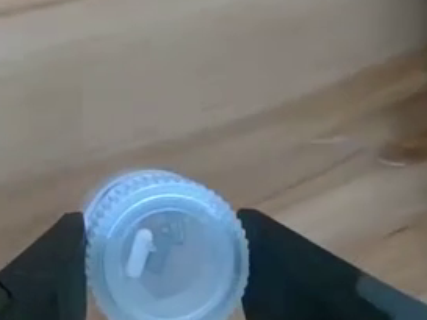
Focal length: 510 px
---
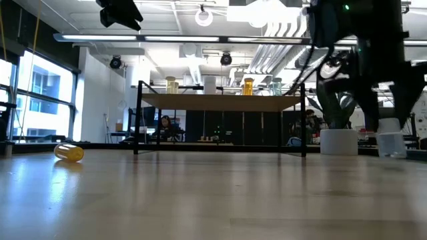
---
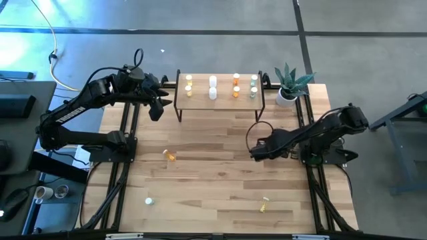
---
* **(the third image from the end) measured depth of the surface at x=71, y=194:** 161 millimetres
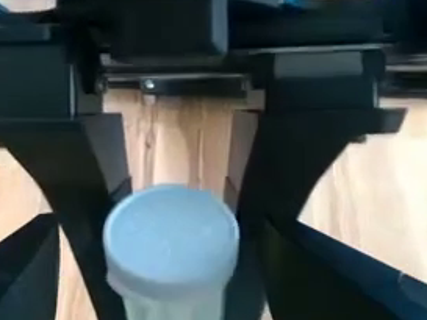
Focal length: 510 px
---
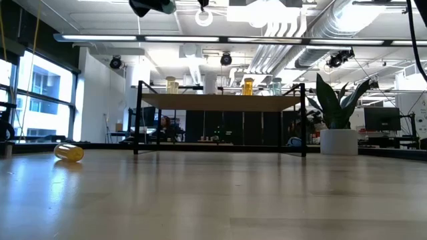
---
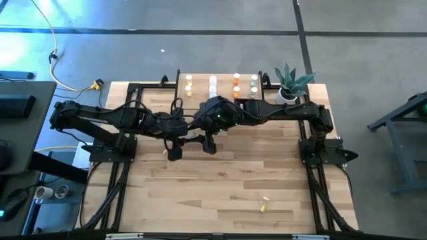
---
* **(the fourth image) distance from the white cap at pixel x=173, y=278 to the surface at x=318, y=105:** 49 millimetres
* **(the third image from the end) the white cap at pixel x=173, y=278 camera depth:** 95 millimetres
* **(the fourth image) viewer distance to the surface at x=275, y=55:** 114 millimetres
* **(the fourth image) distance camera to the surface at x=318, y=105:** 115 millimetres
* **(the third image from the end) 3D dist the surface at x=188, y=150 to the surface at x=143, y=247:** 391 millimetres
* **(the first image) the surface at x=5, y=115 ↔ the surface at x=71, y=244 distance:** 83 millimetres
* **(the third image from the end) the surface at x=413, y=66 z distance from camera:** 126 millimetres
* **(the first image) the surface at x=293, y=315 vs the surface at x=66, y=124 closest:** the surface at x=293, y=315
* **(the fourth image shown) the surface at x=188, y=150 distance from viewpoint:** 489 millimetres
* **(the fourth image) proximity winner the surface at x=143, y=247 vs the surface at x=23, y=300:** the surface at x=23, y=300
